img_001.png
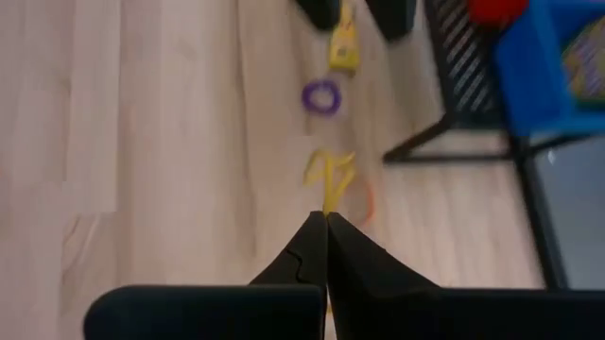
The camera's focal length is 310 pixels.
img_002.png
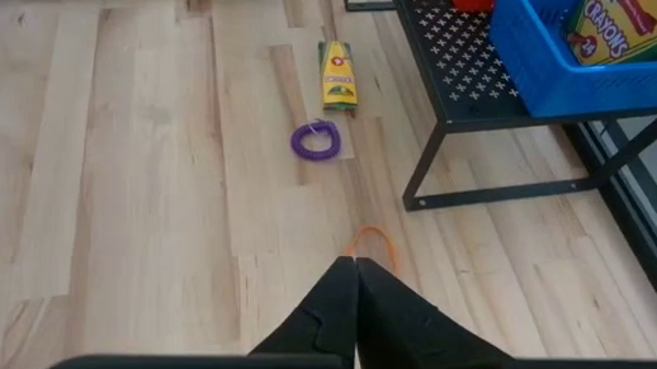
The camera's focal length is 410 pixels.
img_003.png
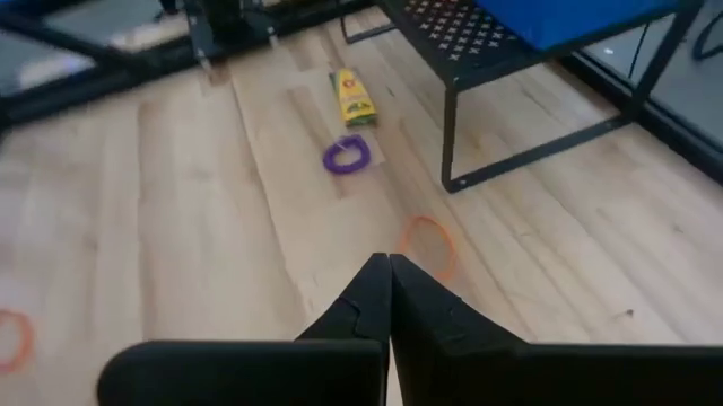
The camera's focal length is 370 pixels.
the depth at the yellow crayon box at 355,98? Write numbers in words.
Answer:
forty-four centimetres
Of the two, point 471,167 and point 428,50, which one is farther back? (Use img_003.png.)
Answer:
point 471,167
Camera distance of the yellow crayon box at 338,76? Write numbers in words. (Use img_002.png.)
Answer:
forty-seven centimetres
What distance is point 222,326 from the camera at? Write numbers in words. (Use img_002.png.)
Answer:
thirty-three centimetres
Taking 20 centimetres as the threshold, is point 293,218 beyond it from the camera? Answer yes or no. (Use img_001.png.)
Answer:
yes
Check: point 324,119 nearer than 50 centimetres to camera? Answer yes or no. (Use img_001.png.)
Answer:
yes
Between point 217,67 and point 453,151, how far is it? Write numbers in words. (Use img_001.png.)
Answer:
thirty-three centimetres
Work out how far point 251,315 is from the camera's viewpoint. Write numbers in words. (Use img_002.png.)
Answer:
thirty-four centimetres
